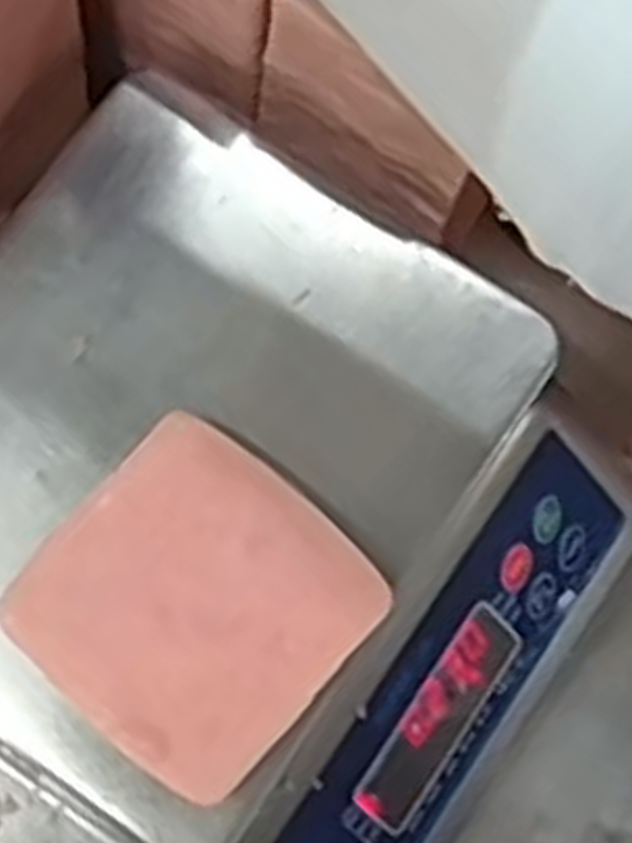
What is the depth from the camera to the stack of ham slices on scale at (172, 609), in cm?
44.9
